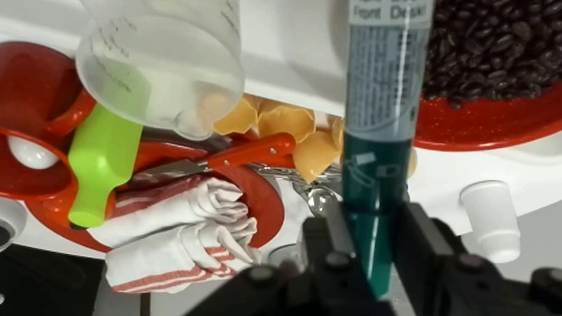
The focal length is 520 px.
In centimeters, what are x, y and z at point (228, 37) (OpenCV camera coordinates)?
(-2.4, -5.5, 24.0)

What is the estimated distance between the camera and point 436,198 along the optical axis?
52.1 centimetres

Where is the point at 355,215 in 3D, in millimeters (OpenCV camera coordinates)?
(23, 18, 159)

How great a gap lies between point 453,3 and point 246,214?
0.29m

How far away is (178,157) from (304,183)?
12.3 centimetres

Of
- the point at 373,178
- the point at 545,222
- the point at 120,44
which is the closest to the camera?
the point at 373,178

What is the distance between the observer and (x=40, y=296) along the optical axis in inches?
39.11

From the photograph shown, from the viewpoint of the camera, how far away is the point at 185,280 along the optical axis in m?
0.49

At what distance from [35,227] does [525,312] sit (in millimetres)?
575

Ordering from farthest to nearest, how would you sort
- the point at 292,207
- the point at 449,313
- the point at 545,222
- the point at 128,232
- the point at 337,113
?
the point at 545,222, the point at 292,207, the point at 128,232, the point at 337,113, the point at 449,313

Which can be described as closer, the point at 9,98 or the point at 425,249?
the point at 425,249

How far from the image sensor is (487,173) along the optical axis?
48.0 cm

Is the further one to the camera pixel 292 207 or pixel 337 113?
pixel 292 207

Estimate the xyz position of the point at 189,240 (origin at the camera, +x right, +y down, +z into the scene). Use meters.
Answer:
(-0.081, 0.074, 0.458)

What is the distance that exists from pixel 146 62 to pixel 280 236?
372 mm

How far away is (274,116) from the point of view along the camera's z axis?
0.37 m

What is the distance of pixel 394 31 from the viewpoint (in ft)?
0.47

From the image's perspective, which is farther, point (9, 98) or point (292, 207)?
point (292, 207)

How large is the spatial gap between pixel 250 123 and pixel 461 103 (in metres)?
0.14

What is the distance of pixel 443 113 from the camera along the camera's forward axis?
354 mm

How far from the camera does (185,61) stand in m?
0.25

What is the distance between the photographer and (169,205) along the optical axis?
463 mm

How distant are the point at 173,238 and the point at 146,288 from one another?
8.7 centimetres
